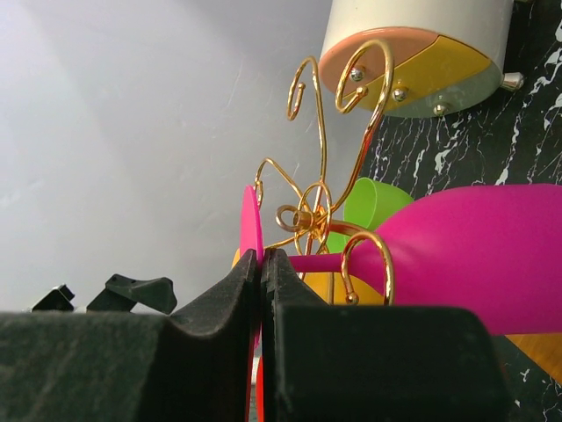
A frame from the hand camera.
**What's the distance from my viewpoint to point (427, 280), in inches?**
~6.1 inches.

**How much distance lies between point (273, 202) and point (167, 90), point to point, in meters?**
~0.333 meters.

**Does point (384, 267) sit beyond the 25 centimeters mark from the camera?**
No.

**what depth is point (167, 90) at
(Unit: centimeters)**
~69.9 centimeters.

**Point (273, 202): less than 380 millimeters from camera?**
No.

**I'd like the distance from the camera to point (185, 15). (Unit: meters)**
~0.671 meters.

